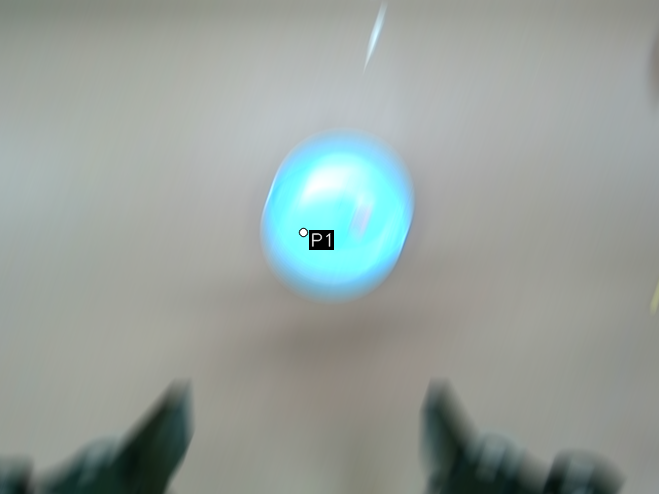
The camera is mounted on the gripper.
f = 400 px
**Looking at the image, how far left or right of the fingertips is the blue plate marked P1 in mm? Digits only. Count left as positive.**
+32

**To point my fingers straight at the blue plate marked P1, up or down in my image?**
up

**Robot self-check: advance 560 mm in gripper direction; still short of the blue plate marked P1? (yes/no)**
no

